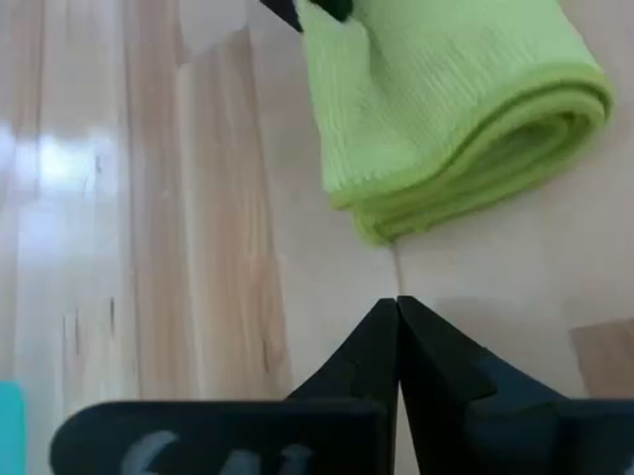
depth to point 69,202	23.4 centimetres
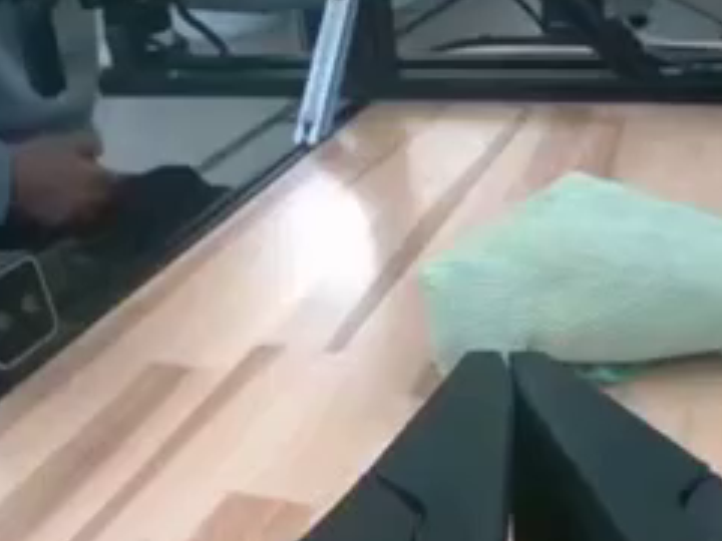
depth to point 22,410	45.4 centimetres
